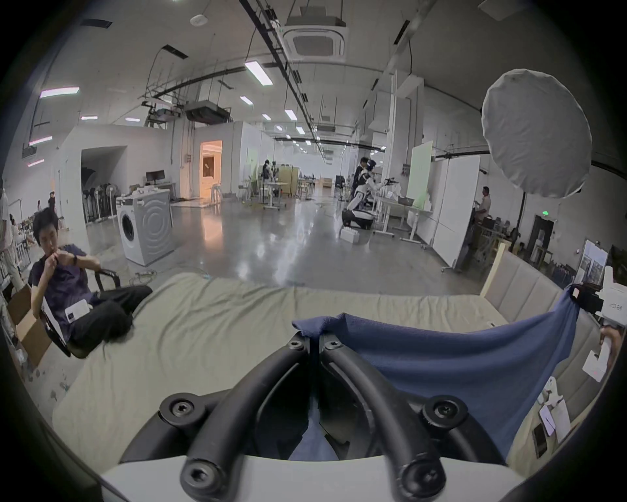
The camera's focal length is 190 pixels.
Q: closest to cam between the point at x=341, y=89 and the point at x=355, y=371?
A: the point at x=355, y=371
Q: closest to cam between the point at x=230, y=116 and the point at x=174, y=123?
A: the point at x=174, y=123
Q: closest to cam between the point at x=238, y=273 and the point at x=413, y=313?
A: the point at x=413, y=313
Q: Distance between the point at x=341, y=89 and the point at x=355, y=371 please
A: 7.5m
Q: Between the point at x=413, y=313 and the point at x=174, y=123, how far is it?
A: 8.3m
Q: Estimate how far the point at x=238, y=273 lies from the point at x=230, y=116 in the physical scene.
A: 6.9m
